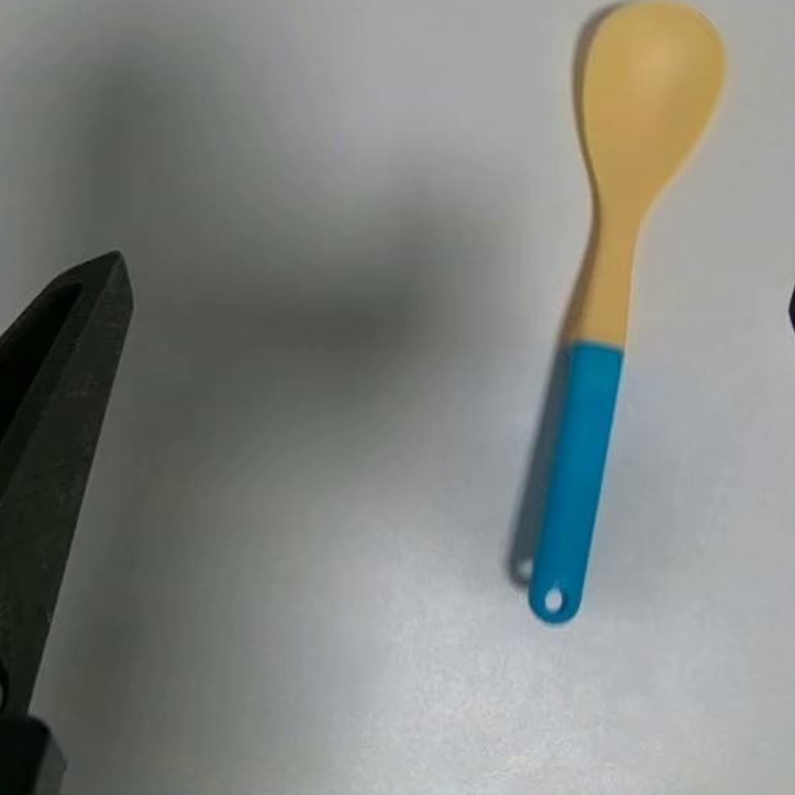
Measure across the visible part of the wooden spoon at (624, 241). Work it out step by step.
Physical size ≈ 17.6 cm
Opposite edges: (571, 619), (659, 1)
Size in the image = √((659 - 571)² + (619 - 1)²) = 624 px
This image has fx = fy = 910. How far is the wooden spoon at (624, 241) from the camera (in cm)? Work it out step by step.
Depth = focal length · physical size / size in the image = 910 · 17.6 / 624 = 25.7 cm
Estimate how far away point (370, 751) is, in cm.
25.6
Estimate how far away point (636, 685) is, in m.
0.260
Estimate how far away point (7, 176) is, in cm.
26.1
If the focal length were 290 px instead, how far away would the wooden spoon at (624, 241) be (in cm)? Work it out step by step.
Depth = focal length · physical size / size in the image = 290 · 17.6 / 624 = 8.2 cm
